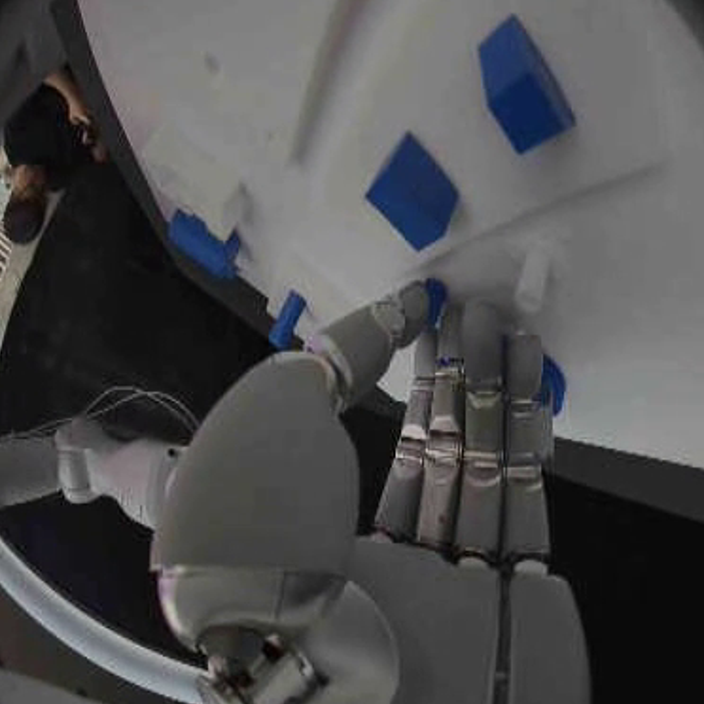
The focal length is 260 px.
Determine whether pixel (453, 127) is located at a distance greater than 0.1 m from the camera. True or false? False
camera distance: pixel (455, 120) less than pixel (381, 239)? True or false? True
For my depth test, please say which of pixel (559, 246) and pixel (570, 360) is the farther object. Pixel (570, 360)
